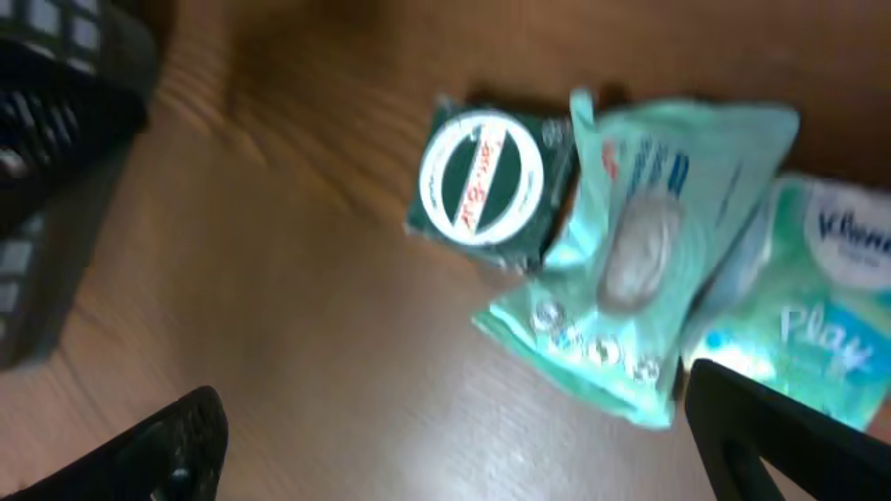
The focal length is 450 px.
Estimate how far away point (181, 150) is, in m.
0.329
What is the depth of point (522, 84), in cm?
21.3
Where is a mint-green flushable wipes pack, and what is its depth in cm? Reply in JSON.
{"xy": [678, 157], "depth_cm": 15.3}
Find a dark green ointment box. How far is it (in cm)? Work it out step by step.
Pixel: (499, 153)
Edges: (422, 160), (564, 200)
Apparent size = sqrt((564 - 422)^2 + (200 - 160)^2) = 148 px
Actual size ≈ 6.6 cm
Distance from the camera = focal length * actual size / apparent size = 450 * 6.6 / 148 = 20.1 cm
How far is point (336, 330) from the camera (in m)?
0.259
